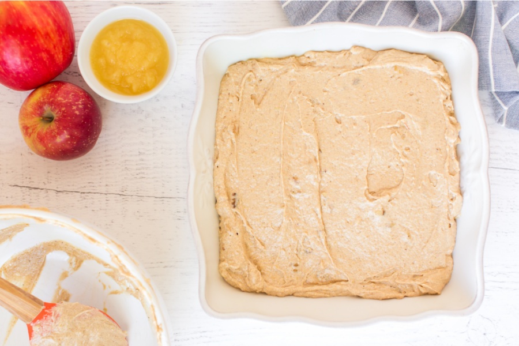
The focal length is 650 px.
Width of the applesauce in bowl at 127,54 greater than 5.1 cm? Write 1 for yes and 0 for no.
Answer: 1
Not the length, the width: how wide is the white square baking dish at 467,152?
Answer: Approx. 24.8 cm
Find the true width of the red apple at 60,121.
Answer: Approx. 6.9 cm
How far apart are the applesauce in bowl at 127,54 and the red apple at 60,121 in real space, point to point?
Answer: Approx. 7.8 cm
